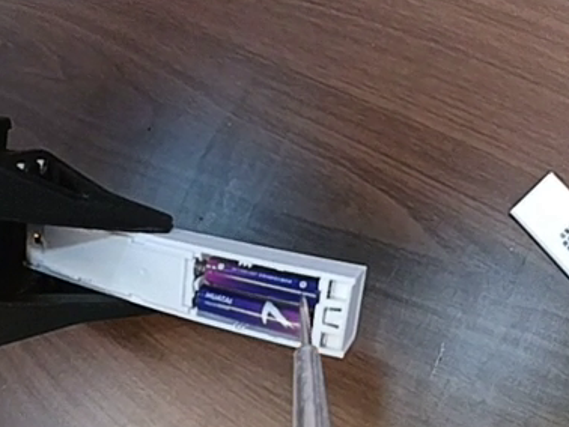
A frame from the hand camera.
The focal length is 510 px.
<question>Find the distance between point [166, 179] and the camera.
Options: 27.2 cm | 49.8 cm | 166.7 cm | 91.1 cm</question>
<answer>27.2 cm</answer>
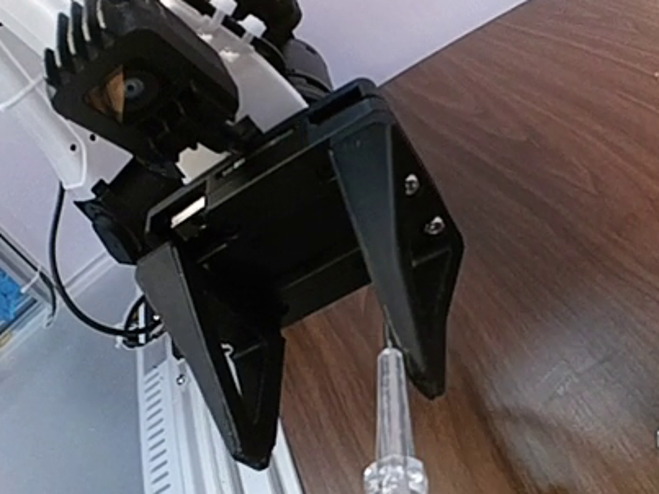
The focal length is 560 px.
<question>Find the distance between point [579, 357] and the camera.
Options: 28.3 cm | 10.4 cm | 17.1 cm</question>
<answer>28.3 cm</answer>
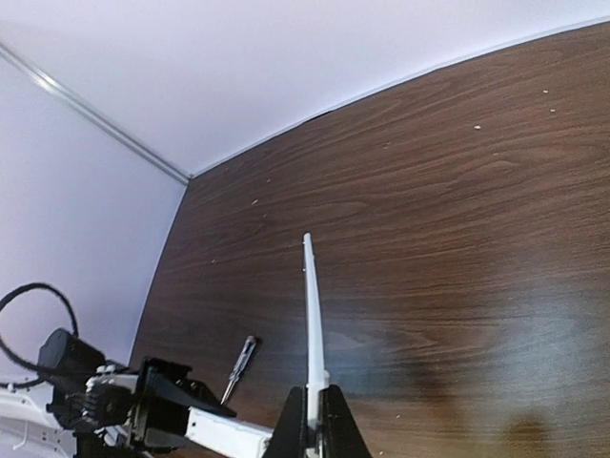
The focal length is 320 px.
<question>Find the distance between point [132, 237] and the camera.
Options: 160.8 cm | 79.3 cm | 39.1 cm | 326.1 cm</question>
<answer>79.3 cm</answer>
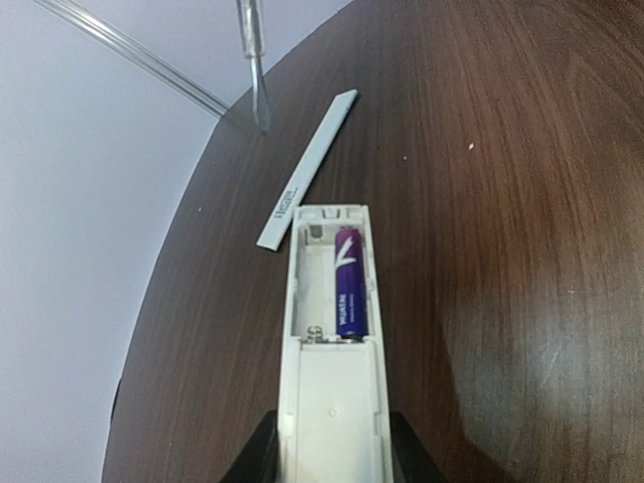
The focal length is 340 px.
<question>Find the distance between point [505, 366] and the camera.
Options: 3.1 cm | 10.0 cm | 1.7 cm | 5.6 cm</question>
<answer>10.0 cm</answer>
